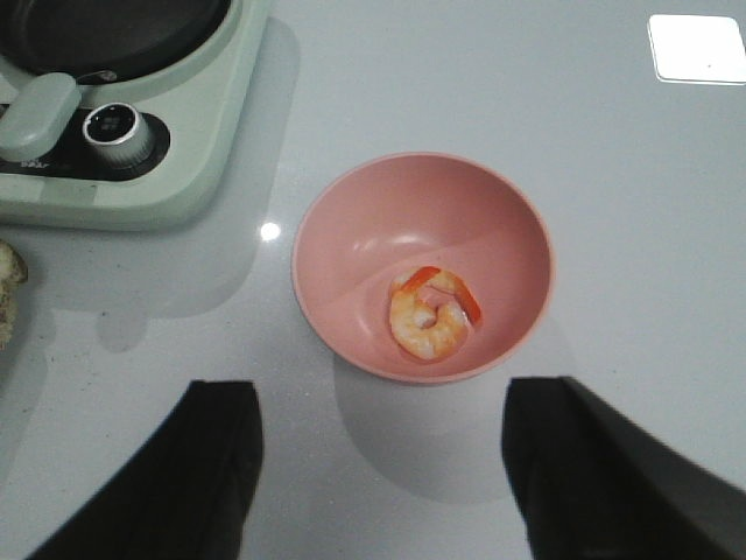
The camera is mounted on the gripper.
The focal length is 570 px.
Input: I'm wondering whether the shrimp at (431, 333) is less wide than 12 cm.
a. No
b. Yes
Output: b. Yes
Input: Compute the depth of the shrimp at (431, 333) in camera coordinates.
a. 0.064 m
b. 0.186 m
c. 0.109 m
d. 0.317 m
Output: d. 0.317 m
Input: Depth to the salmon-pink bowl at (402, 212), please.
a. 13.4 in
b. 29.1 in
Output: a. 13.4 in
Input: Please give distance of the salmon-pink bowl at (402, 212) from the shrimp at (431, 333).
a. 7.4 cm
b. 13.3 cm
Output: a. 7.4 cm
